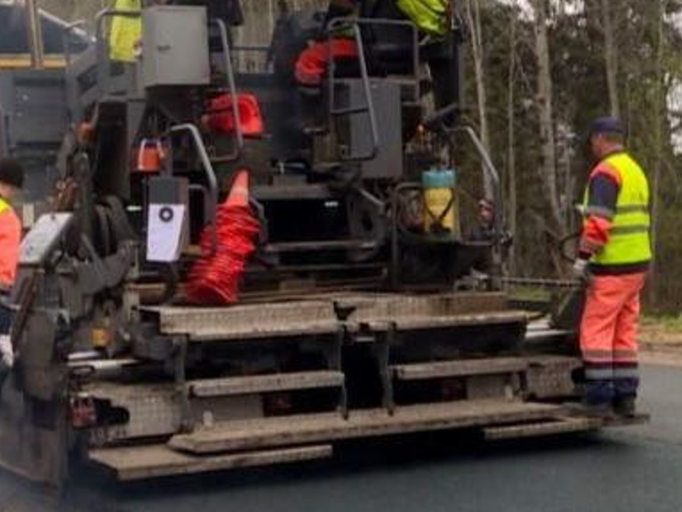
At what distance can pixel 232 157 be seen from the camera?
6571mm

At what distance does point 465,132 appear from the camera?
293 inches

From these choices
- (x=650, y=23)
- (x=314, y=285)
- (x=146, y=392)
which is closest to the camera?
(x=146, y=392)

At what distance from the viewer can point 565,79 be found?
27.2m

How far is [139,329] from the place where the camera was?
19.8 ft

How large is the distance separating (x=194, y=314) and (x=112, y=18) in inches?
65.1

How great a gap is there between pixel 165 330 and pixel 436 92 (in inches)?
93.1

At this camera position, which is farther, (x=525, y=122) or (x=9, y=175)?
(x=525, y=122)

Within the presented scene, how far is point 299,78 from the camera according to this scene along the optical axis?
284 inches

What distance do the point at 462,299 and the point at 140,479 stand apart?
5.76 ft

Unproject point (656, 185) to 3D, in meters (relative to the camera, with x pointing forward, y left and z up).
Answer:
(24.26, -5.27, 1.20)

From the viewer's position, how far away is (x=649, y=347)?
13.1 m

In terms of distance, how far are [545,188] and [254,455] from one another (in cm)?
1942

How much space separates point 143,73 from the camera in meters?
6.37

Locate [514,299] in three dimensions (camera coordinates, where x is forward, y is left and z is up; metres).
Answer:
(7.29, -0.87, -0.22)

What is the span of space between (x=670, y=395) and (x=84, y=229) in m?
4.16

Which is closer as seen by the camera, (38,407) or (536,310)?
(38,407)

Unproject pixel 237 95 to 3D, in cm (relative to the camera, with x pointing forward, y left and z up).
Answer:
(662, 49, 77)

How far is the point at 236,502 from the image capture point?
19.4ft

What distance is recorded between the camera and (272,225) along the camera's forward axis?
6992 mm

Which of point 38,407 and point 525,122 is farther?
point 525,122

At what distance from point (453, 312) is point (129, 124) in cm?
179

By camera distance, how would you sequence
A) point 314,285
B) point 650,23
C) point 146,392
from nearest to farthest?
point 146,392
point 314,285
point 650,23
